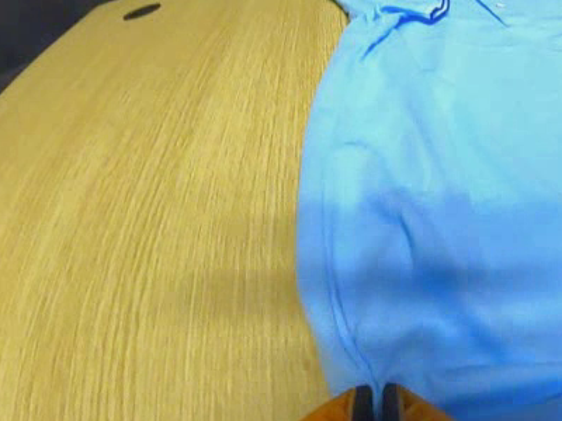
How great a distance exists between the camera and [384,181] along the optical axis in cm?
22.1

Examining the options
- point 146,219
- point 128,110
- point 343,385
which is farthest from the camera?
point 128,110

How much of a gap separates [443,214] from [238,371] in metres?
0.121

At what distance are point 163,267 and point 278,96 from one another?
0.529ft

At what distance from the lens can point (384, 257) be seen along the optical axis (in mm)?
191

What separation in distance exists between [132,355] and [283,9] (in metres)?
0.415

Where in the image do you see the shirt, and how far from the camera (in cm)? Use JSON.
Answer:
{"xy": [561, 184], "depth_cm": 19.4}

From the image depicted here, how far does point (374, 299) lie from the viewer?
0.586ft

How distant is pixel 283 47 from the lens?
1.207 ft

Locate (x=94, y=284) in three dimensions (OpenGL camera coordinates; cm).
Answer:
(-10.1, -4.3, -22.4)

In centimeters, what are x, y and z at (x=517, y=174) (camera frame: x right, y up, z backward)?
(11.9, 2.2, -20.6)

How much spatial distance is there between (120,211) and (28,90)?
33.2cm

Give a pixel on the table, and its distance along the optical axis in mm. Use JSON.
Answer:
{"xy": [111, 228], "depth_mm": 251}

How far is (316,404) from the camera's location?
15.6 cm

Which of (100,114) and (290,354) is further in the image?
(100,114)

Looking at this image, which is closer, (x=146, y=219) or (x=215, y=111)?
(x=146, y=219)

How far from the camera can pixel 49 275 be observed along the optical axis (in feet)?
0.775

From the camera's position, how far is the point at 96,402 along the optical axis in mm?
175

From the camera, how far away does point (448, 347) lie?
155 millimetres
